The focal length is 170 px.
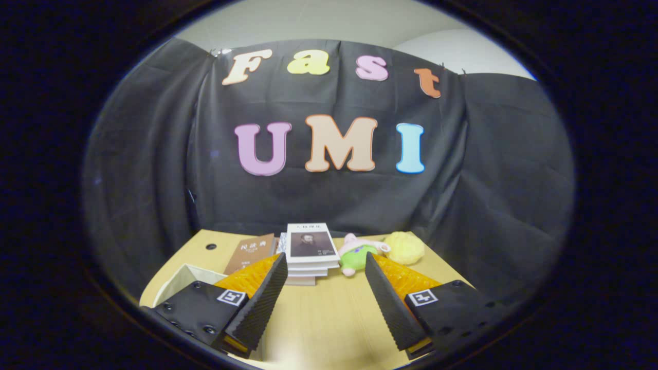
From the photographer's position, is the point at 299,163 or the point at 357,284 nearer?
the point at 357,284

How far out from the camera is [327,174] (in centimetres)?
87.9

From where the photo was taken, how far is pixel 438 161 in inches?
33.84

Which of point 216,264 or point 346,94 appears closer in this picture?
point 216,264

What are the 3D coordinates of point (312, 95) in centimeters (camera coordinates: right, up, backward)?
(-11.2, 60.4, -77.6)

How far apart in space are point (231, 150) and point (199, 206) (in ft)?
1.619

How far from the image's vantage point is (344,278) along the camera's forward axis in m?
0.501

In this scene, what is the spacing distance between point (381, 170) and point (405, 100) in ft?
1.768

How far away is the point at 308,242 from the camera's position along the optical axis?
551mm

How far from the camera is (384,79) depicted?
78.0 centimetres

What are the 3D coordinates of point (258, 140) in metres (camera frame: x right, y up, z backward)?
(-0.403, 0.318, -0.813)

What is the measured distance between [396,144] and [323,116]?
1.413 feet

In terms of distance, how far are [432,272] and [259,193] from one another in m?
0.939

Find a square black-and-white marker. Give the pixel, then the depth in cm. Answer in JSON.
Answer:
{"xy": [231, 296], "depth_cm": 6.0}

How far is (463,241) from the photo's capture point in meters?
0.816

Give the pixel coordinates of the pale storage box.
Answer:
(177, 282)

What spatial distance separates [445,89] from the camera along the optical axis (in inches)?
31.18

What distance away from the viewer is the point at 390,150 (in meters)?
0.864

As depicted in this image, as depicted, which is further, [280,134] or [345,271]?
[280,134]
